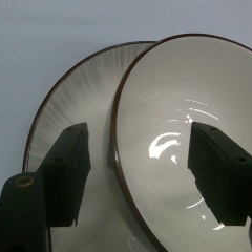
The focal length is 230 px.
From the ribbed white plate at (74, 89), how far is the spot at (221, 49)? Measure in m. Approx. 0.085 m.
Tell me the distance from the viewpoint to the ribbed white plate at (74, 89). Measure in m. Approx. 0.137 m.
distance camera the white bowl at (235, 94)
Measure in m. Approx. 0.141 m.
